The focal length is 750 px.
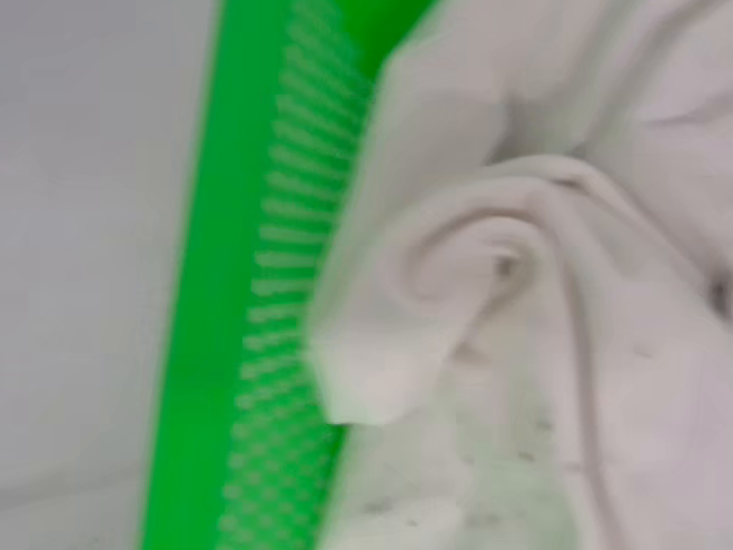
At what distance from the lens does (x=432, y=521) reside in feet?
0.659

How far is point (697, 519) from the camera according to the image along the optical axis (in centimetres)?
17.4

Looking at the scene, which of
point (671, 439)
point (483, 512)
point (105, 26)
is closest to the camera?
point (671, 439)

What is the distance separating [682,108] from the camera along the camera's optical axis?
0.670 ft

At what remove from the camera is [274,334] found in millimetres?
200

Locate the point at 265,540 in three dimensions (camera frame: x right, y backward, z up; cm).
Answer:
(-2.7, -20.0, -6.7)

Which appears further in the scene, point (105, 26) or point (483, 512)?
point (105, 26)

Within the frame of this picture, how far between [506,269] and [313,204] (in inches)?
2.38

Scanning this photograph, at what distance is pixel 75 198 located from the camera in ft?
0.991

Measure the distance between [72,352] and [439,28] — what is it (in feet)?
0.576

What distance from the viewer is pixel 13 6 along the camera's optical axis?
1.068 feet

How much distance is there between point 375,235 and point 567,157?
62mm

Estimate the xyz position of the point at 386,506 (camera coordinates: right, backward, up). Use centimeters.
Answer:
(0.6, -20.3, -6.0)

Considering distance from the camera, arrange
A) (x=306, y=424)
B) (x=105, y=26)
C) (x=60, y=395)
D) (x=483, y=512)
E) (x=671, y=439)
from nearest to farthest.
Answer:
(x=671, y=439)
(x=483, y=512)
(x=306, y=424)
(x=60, y=395)
(x=105, y=26)

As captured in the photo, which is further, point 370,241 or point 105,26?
point 105,26

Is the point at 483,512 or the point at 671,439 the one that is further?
the point at 483,512

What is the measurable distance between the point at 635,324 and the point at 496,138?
0.071 m

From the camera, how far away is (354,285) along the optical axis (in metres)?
0.197

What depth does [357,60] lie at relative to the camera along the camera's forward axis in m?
0.261

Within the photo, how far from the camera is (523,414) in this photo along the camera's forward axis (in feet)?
0.633

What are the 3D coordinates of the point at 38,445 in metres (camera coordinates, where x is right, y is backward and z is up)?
(-0.122, -0.280, -0.060)

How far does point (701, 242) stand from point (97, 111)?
0.765 ft

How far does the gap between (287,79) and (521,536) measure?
0.422ft
